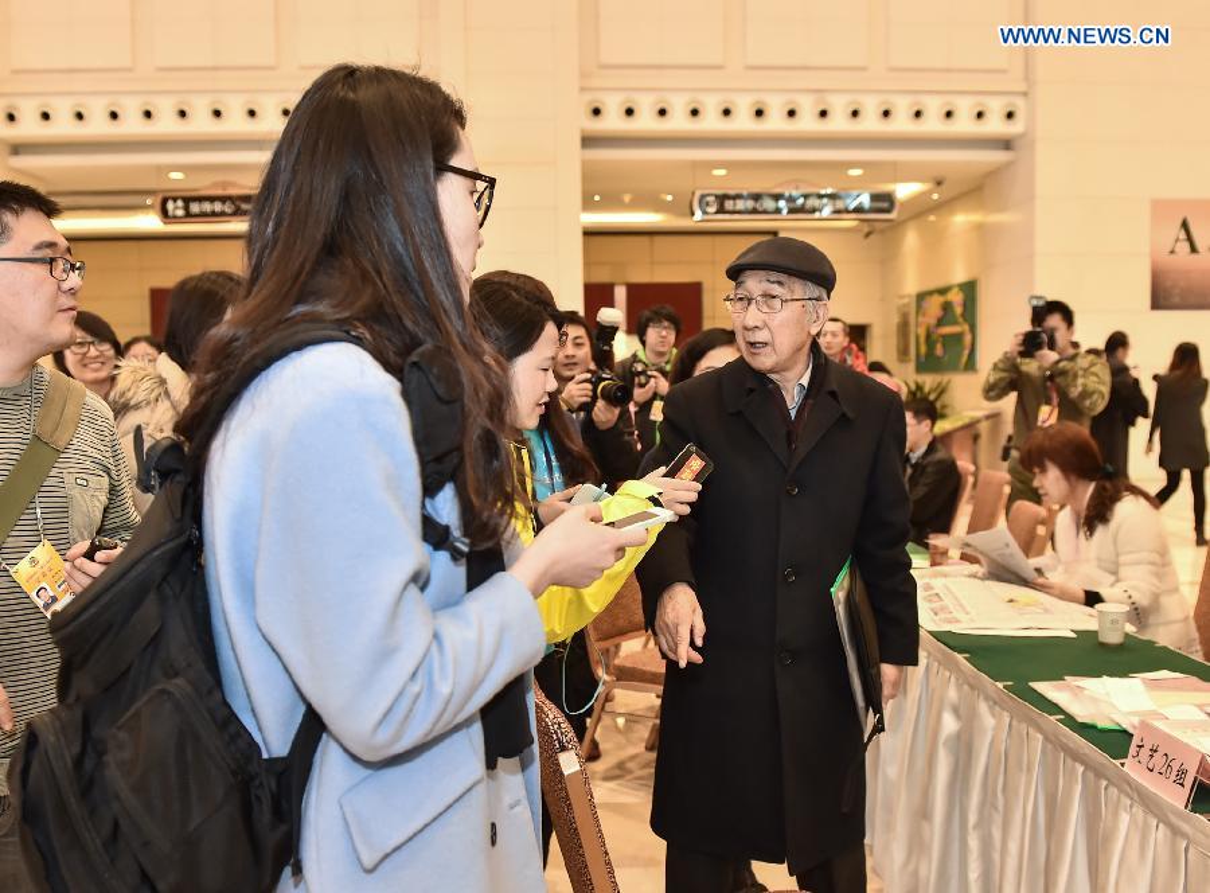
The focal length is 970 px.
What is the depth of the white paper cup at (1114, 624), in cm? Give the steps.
Endpoints: (1112, 603), (1112, 646)
Real span: about 10.5 cm
Apparent span = 646 - 603 = 43 px
Distance = focal length * real span / apparent span = 970 * 10.5 / 43 = 236.9 cm
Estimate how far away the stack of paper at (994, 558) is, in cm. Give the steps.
Endpoints: (950, 539), (1038, 577)
Real span: about 29.9 cm
Apparent span = sqrt((1038 - 950)^2 + (577 - 539)^2) = 96 px
Distance = focal length * real span / apparent span = 970 * 29.9 / 96 = 302.1 cm
